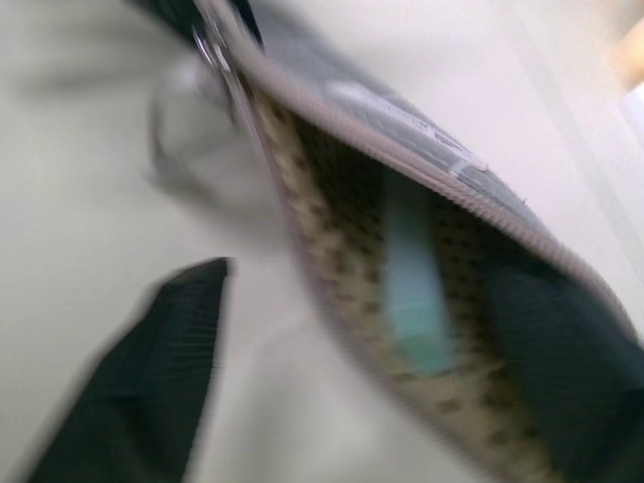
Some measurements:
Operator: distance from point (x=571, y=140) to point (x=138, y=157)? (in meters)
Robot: 0.252 m
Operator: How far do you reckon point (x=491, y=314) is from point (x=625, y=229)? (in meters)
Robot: 0.217 m
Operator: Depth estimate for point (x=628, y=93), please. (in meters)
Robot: 0.296 m
